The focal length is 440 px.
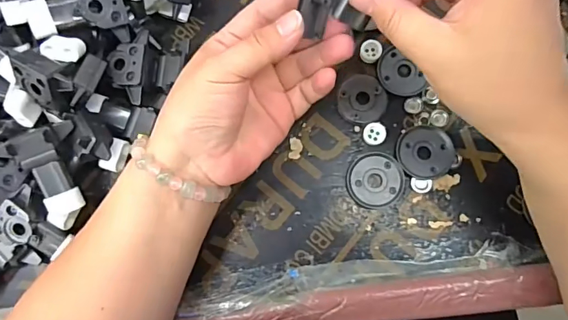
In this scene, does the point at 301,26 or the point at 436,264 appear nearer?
the point at 301,26

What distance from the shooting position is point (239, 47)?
0.844 ft

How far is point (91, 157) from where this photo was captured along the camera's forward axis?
1.091 ft

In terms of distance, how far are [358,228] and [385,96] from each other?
107 mm

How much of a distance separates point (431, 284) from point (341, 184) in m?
0.100

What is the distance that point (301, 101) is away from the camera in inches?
12.16

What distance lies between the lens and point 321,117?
36.3 centimetres

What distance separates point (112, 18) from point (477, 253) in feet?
1.080

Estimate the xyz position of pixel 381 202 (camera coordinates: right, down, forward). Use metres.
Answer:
(0.076, 0.033, 0.347)

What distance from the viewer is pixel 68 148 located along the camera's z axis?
0.331 metres

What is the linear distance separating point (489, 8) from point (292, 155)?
19.1 cm

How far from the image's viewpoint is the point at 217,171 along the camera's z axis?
0.897 ft

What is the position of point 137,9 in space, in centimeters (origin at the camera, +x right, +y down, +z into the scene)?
(-11.5, -11.9, 34.9)

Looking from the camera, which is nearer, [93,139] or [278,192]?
[93,139]

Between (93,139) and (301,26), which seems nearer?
(301,26)

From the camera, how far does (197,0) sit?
1.259 ft

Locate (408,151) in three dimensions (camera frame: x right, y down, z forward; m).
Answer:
(0.098, -0.006, 0.349)

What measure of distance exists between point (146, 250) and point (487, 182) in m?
0.258

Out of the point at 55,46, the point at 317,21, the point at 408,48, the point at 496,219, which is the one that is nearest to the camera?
the point at 408,48

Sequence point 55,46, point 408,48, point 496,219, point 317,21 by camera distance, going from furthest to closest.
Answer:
point 496,219 > point 55,46 > point 317,21 > point 408,48

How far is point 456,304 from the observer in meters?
0.325

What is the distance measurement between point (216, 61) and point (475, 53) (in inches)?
5.44

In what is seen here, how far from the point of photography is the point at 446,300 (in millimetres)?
327
